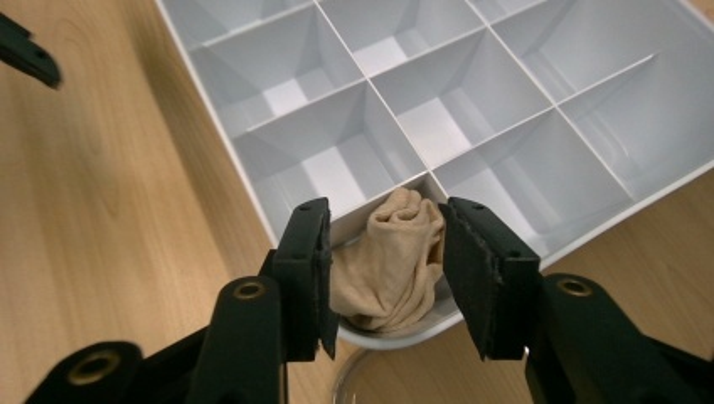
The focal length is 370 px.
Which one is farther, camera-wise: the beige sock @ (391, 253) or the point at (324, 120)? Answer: The point at (324, 120) is the more distant one.
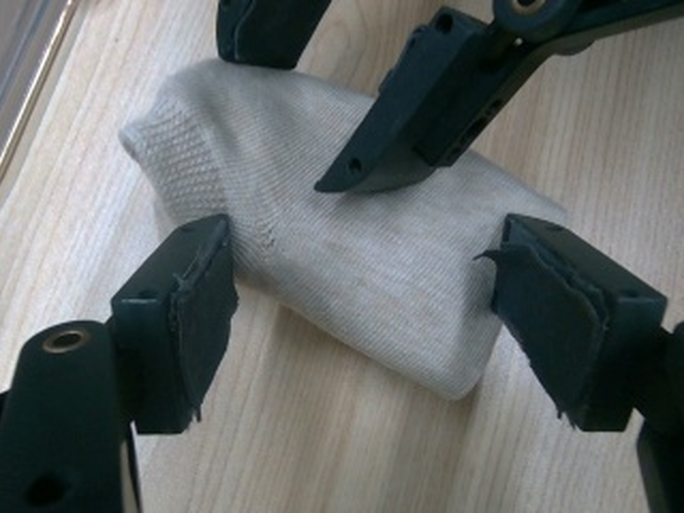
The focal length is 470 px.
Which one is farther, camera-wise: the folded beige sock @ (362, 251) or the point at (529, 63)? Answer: The folded beige sock @ (362, 251) is the more distant one.
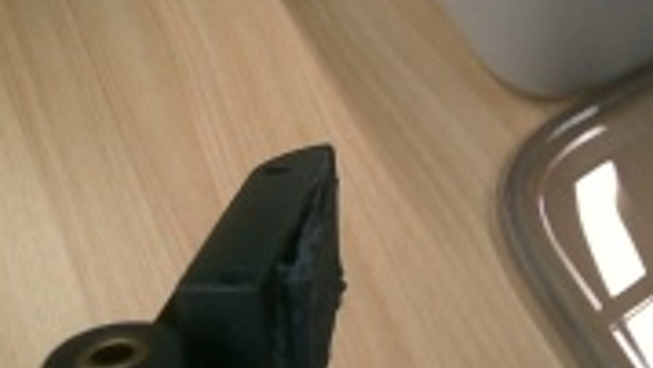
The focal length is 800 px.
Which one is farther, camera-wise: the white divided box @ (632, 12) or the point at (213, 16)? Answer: The point at (213, 16) is the more distant one.
